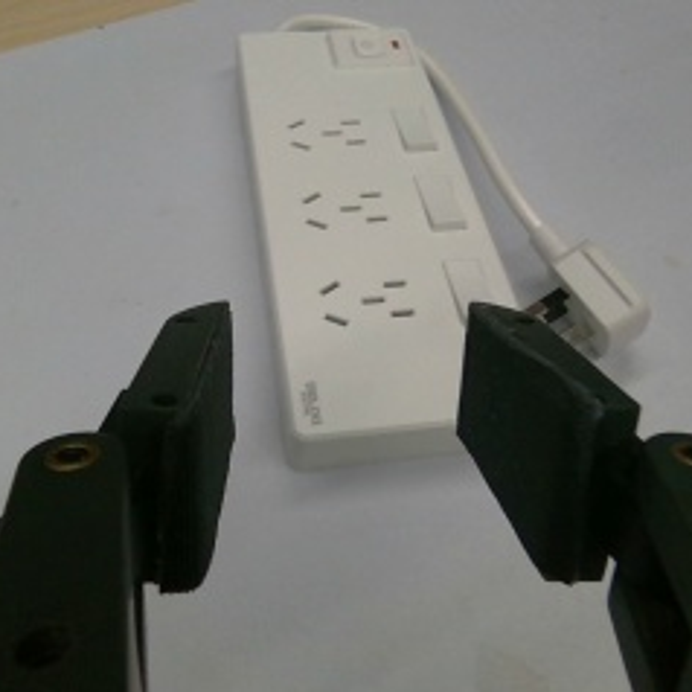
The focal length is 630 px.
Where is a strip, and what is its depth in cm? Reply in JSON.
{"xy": [359, 219], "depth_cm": 24.0}
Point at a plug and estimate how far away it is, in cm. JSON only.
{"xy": [600, 292], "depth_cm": 21.4}
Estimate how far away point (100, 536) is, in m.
0.06
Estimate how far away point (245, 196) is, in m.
0.28
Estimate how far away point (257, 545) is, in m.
0.20
